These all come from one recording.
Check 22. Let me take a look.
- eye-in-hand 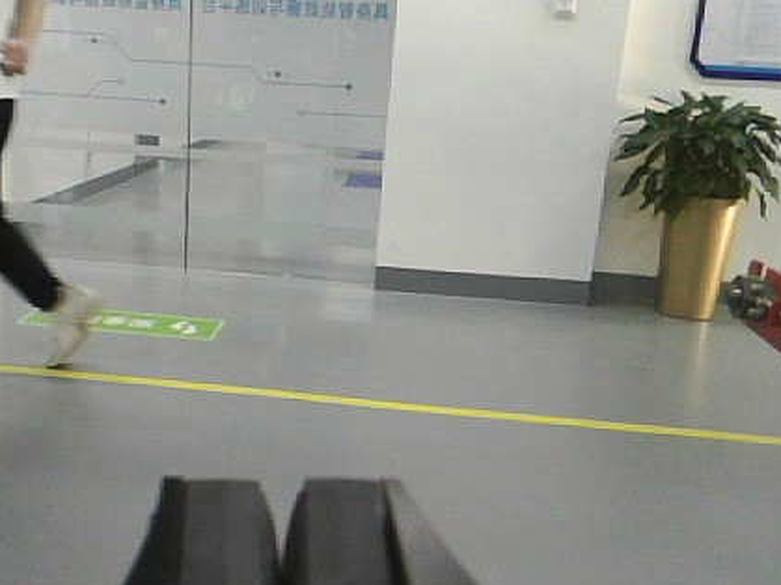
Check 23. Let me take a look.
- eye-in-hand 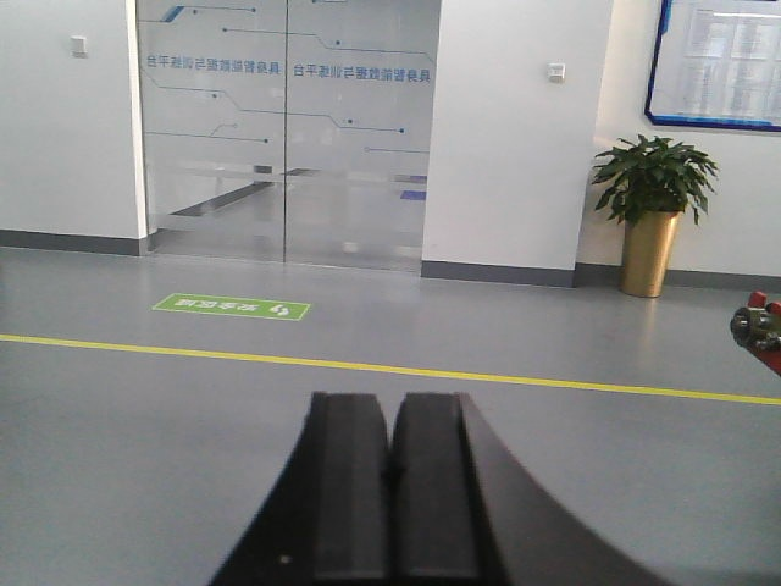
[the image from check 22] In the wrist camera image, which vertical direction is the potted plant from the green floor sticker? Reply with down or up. up
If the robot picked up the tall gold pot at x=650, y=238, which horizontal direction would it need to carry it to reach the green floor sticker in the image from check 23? left
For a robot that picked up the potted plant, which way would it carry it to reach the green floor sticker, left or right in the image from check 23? left
